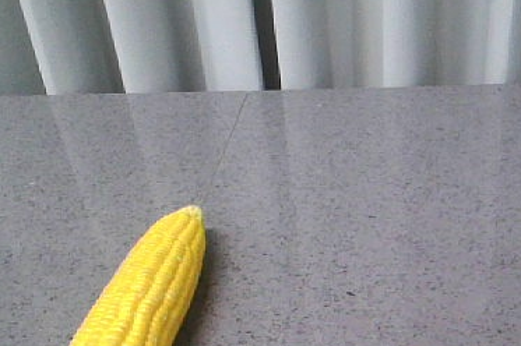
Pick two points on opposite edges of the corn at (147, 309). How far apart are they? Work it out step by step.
True span ≈ 4.5 cm
Opposite edges: (105, 289), (179, 324)
Apparent span = √((179 − 105)² + (324 − 289)²) = 82 px
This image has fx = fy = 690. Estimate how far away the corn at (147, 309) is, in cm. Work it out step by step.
Depth = focal length × true span / apparent span = 690 × 4.5 / 82 = 37.9 cm
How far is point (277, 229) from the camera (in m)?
0.522
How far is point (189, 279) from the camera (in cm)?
42.4
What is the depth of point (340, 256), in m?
0.490
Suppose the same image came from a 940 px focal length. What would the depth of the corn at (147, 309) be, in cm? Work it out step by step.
Depth = focal length × true span / apparent span = 940 × 4.5 / 82 = 51.6 cm
